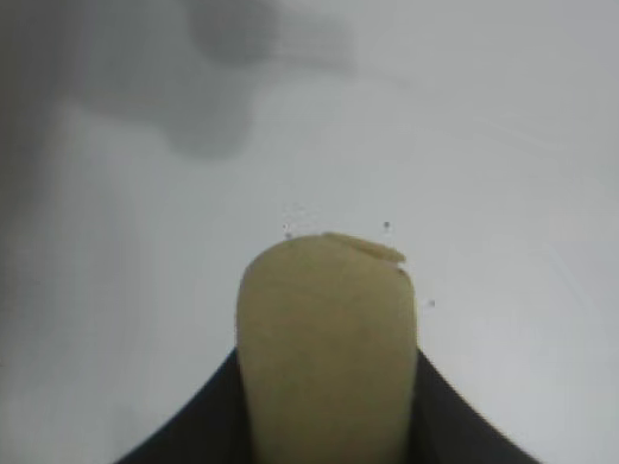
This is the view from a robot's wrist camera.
The spot at pixel <501, 99> and the spot at pixel <466, 428>: which is further from the camera? spot at pixel <501, 99>
If you stretched a string from the spot at pixel <406, 124> straight to the spot at pixel <466, 428>, how long would it be, in millimeters? 222
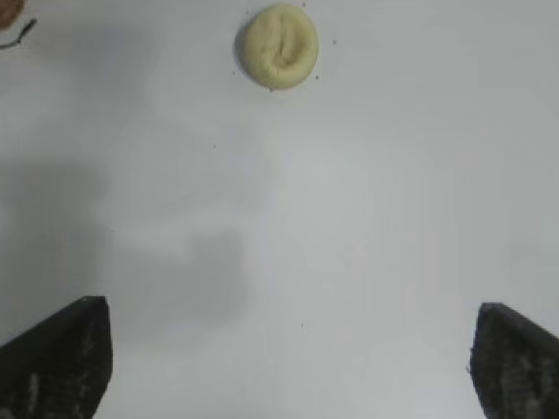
If you stretched a string from the egg yolk pastry seen at <279, 46> straight to the spot at pixel <361, 49>, how long would it be, in millimeters? 69
